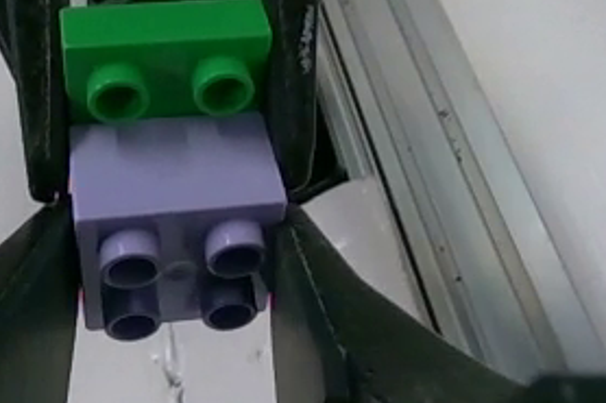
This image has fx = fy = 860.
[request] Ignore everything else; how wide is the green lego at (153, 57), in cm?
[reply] roughly 1.8 centimetres
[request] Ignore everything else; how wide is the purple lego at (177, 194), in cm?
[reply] roughly 3.2 centimetres
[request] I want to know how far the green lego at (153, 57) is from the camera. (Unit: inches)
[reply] roughly 5.2 inches
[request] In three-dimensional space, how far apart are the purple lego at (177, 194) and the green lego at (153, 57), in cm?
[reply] roughly 2.1 centimetres
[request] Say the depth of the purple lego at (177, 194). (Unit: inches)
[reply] roughly 5.2 inches
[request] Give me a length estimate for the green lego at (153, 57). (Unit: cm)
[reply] roughly 3.2 centimetres
